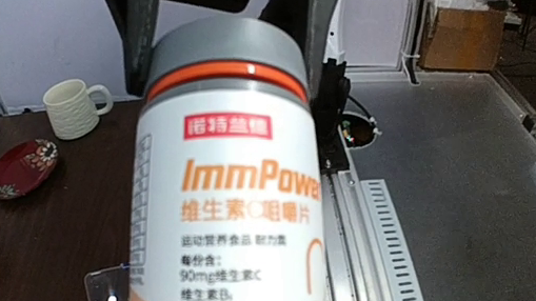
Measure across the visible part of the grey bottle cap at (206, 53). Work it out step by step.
Real size: about 4.4 cm
Edges: (153, 53), (301, 53)
Apparent size = 301 - 153 = 148 px
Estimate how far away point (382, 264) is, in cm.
40.1
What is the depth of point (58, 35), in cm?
69.8
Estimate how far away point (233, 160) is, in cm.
7.8
